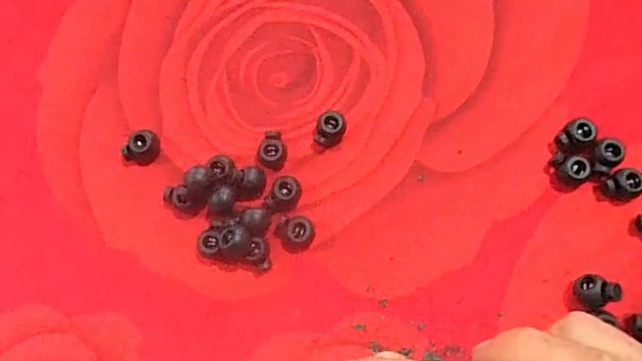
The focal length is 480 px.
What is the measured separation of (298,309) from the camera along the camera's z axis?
9.51 inches

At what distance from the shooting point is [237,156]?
0.854ft

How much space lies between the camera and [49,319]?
24.4cm

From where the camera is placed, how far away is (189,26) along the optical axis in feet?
0.904

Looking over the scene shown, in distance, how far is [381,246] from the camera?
0.248 m

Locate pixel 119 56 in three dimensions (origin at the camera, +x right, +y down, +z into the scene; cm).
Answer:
(-11.4, -7.0, 27.3)

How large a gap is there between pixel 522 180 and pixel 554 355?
113 millimetres

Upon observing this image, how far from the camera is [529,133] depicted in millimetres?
254

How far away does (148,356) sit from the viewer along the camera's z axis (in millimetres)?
238

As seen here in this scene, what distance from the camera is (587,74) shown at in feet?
0.854

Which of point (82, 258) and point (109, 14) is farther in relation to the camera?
point (109, 14)

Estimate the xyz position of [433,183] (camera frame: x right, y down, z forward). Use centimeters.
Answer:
(5.9, 0.2, 25.4)

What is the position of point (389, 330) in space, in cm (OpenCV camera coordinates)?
(3.4, 7.4, 23.9)

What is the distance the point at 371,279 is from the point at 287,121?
0.096 m

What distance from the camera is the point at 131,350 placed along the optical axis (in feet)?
0.783

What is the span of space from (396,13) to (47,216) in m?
0.220

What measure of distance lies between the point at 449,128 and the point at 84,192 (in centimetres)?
19.9

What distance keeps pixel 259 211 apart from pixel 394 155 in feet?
0.255

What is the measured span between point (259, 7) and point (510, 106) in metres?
0.150

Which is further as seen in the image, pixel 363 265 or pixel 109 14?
pixel 109 14
